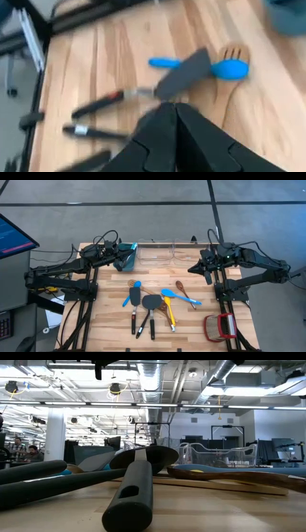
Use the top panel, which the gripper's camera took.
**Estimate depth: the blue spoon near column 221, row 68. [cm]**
53.5 centimetres

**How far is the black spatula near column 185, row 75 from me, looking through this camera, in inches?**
20.9 inches

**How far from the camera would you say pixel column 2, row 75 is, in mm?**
2280 millimetres

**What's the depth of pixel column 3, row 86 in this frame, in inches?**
86.8 inches

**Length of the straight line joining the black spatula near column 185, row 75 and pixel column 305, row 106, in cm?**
19.3 centimetres

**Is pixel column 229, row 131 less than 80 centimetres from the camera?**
Yes

